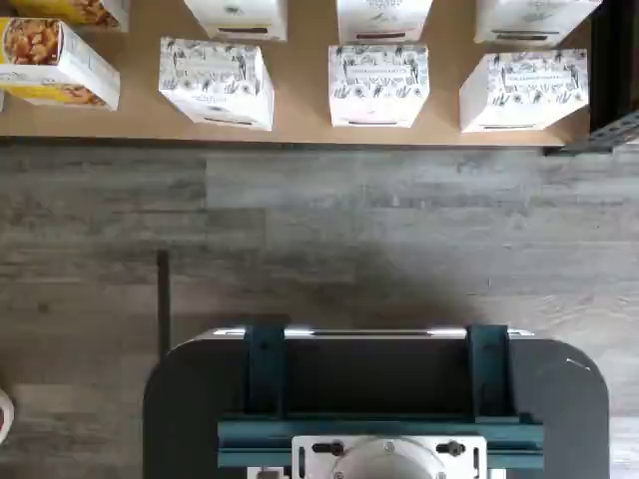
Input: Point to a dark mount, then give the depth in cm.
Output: column 374, row 400, 63.7 cm
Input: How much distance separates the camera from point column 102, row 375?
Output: 99.4 cm
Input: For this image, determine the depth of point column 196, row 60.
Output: 73.8 cm
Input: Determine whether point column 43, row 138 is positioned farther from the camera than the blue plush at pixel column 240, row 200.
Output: This image doesn't seem to have a blue plush in it.
